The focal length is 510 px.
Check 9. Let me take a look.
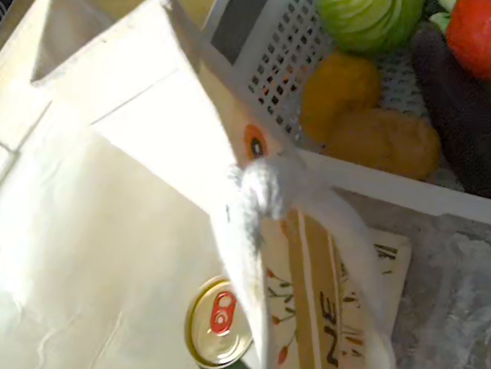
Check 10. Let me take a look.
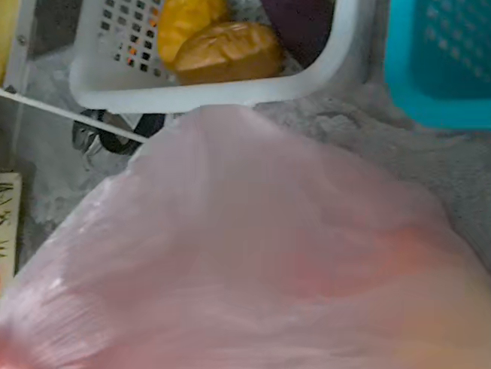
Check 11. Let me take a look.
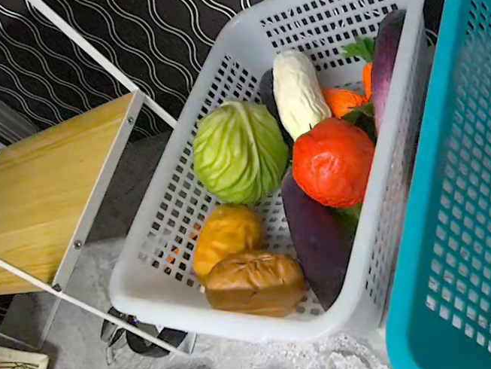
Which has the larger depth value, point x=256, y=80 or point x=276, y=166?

point x=256, y=80

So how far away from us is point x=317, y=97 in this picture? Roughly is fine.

500 mm

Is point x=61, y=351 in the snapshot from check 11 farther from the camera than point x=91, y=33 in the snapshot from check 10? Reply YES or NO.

YES

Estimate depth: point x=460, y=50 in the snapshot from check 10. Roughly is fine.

279 mm

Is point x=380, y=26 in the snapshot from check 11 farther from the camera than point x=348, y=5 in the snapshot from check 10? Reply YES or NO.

YES

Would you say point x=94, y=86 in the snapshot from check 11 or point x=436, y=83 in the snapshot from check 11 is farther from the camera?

point x=94, y=86 in the snapshot from check 11

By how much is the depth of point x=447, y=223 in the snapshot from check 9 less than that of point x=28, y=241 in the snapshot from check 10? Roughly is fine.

225 mm

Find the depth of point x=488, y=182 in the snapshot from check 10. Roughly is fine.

312 mm

